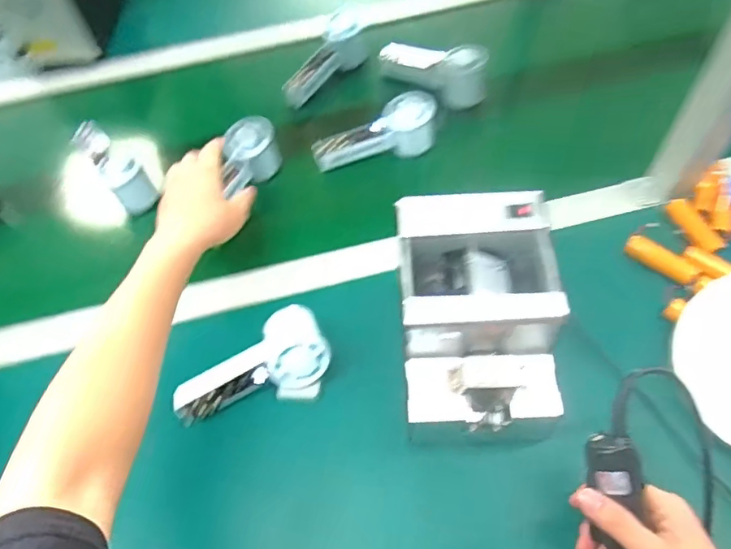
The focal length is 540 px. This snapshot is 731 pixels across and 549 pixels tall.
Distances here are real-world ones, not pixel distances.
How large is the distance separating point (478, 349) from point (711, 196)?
36.0 centimetres

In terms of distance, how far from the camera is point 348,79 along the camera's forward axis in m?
0.811

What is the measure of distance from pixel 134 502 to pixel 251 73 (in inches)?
30.66

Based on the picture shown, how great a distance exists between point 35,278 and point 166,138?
373 millimetres

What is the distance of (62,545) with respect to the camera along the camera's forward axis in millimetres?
300

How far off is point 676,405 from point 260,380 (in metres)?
0.365

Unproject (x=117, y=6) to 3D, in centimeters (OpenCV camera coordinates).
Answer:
(-40.8, -44.2, 89.1)

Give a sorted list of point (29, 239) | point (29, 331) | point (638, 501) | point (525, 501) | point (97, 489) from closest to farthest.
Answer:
point (97, 489) → point (638, 501) → point (525, 501) → point (29, 331) → point (29, 239)

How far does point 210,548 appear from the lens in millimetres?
510

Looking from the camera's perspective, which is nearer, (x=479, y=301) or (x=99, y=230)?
(x=479, y=301)

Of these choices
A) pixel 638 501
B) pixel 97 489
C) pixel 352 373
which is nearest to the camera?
pixel 97 489

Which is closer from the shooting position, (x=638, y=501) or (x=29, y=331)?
(x=638, y=501)

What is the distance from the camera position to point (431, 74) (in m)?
0.742

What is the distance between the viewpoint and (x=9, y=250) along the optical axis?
73.6 cm

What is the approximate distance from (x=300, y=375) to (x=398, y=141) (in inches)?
13.23

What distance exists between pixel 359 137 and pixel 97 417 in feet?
1.463

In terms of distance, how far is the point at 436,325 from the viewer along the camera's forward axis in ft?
1.389

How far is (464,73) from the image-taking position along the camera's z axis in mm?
706

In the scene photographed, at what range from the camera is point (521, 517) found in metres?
0.474

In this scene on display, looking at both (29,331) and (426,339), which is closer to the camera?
(426,339)

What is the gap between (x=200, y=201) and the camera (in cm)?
51.7

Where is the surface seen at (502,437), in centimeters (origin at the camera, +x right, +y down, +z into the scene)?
(12.5, 14.9, 49.6)

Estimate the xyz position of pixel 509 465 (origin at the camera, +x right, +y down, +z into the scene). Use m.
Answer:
(0.130, 0.173, 0.490)
